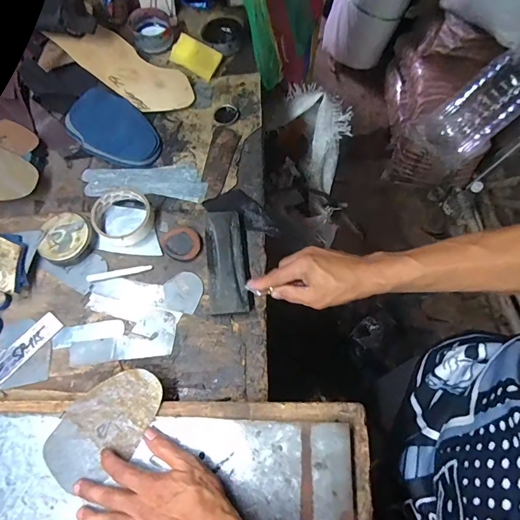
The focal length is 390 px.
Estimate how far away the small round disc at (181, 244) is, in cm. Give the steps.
Endpoints: (161, 243), (202, 243)
Physical size ~ 5.9 cm
Apparent size = 202 - 161 = 41 px
Distance = focal length * physical size / apparent size = 390 * 5.9 / 41 = 56.1 cm
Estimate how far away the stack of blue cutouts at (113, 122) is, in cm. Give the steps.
Endpoints: (76, 100), (154, 163)
Physical size ~ 16.5 cm
Apparent size = sqrt((154 - 76)**2 + (163 - 100)**2) = 100 px
Distance = focal length * physical size / apparent size = 390 * 16.5 / 100 = 64.3 cm
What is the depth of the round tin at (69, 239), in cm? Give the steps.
Endpoints: (40, 240), (94, 240)
Physical size ~ 7.9 cm
Apparent size = 94 - 40 = 54 px
Distance = focal length * physical size / apparent size = 390 * 7.9 / 54 = 57.1 cm
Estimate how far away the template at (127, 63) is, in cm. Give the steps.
Endpoints: (49, 32), (180, 108)
Physical size ~ 25.9 cm
Apparent size = sqrt((180 - 49)**2 + (108 - 32)**2) = 151 px
Distance = focal length * physical size / apparent size = 390 * 25.9 / 151 = 66.9 cm
